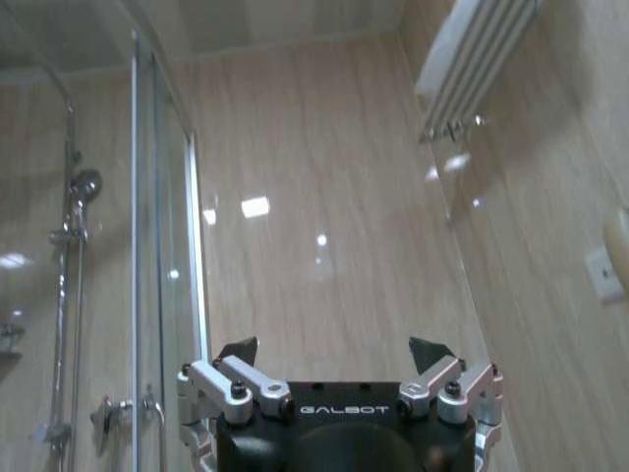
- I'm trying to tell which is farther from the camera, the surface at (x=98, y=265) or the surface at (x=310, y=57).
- The surface at (x=310, y=57).
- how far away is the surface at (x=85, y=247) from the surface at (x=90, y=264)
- About 0.06 meters.
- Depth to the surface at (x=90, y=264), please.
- About 1.22 meters.
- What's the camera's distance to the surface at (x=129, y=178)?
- About 1.32 meters.
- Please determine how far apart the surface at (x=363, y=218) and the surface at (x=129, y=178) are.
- About 0.99 meters.
